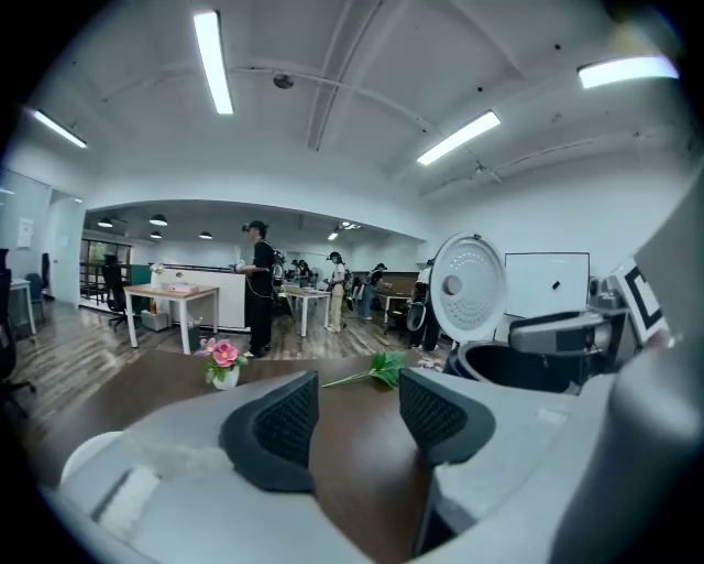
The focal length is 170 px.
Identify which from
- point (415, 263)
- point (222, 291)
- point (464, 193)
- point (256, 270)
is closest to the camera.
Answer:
point (256, 270)

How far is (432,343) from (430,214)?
9.098 feet

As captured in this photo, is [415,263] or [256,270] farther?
[415,263]

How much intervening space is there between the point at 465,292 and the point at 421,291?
217.4 cm

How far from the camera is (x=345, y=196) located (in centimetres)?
276.0

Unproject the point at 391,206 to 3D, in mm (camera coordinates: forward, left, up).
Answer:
(3081, -660, 1636)

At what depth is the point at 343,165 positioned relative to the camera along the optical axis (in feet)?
8.75

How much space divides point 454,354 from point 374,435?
0.25 m

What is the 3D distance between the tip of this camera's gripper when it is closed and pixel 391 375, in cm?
47.7

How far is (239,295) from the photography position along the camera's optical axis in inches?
89.80

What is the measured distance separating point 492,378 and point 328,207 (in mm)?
2992

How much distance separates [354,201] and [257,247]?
6.217 ft

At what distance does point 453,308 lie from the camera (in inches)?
13.43

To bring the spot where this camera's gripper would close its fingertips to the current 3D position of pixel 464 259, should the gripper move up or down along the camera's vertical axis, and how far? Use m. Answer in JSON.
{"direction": "up", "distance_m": 0.121}

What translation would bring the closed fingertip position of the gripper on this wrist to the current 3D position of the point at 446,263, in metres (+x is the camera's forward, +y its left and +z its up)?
(0.226, -0.184, 0.107)

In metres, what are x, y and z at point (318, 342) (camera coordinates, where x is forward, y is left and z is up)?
(2.510, 0.623, -0.847)

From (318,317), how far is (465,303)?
3833 millimetres

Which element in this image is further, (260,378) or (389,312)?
(389,312)

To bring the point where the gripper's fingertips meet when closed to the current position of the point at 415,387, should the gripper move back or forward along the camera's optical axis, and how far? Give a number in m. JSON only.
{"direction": "back", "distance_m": 0.031}

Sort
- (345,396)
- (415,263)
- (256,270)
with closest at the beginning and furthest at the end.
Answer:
(345,396)
(256,270)
(415,263)

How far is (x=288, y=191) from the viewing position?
2417mm

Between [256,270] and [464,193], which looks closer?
[256,270]

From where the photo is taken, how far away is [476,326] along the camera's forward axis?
1.170ft

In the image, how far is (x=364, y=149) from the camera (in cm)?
243.9

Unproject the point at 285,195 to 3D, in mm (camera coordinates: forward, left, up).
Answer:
(2411, 1200, 1540)

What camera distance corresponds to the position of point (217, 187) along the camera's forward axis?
6.511 feet

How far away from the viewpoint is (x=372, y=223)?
9.795 ft
